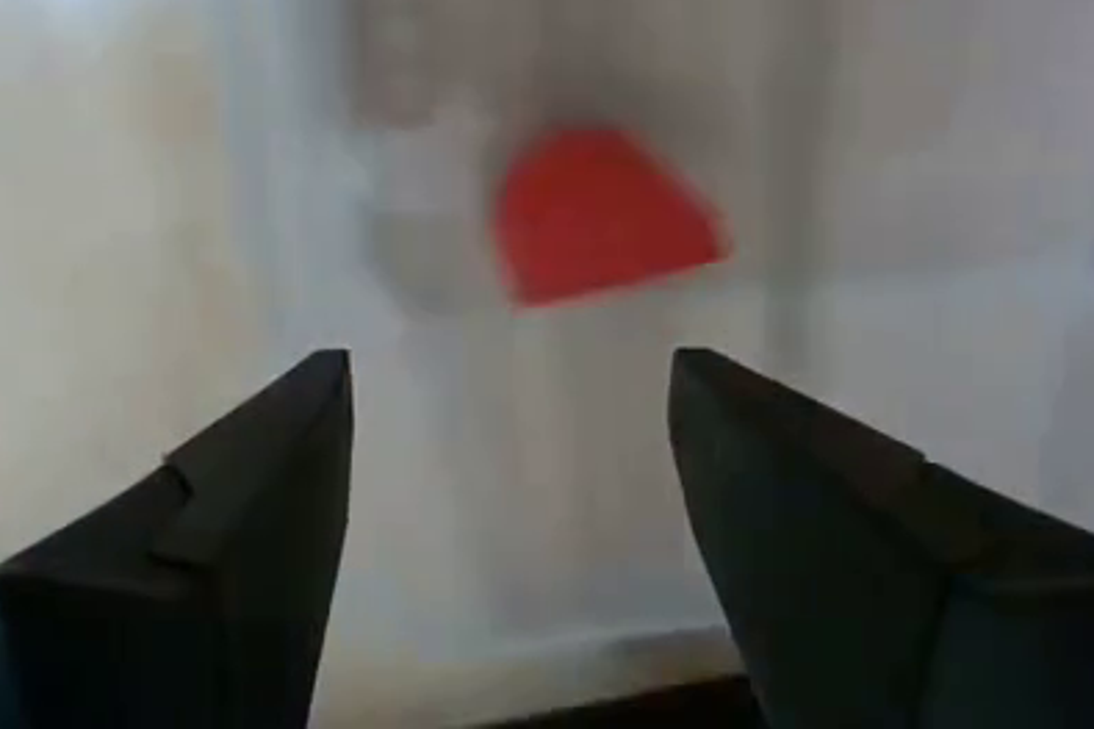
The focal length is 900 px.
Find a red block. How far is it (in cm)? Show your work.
Pixel: (602, 214)
Edges: (487, 235), (684, 179)
Size in the image = sqrt((684 - 487)^2 + (235 - 179)^2) = 205 px
True size: about 4.3 cm
Depth = focal length * true size / size in the image = 900 * 4.3 / 205 = 18.9 cm
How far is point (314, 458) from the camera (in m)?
0.083
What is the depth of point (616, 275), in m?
0.195
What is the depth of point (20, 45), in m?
0.166
